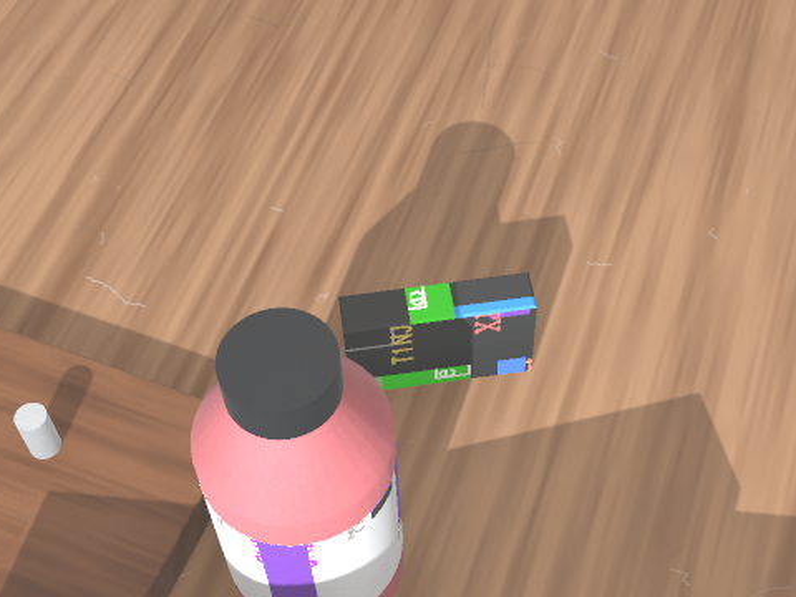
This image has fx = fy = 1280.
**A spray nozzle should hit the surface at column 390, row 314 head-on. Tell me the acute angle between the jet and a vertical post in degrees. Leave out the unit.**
1

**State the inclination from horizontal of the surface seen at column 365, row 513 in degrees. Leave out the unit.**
89

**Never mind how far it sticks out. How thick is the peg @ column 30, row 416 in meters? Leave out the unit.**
0.010

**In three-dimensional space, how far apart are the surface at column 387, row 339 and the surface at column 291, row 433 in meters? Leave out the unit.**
0.109

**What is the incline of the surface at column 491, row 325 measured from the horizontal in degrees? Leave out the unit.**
90

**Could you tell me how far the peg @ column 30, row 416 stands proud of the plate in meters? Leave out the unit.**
0.018

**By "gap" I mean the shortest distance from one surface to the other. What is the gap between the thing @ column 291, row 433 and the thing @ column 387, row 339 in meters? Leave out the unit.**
0.034

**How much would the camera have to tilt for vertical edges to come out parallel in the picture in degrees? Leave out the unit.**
55

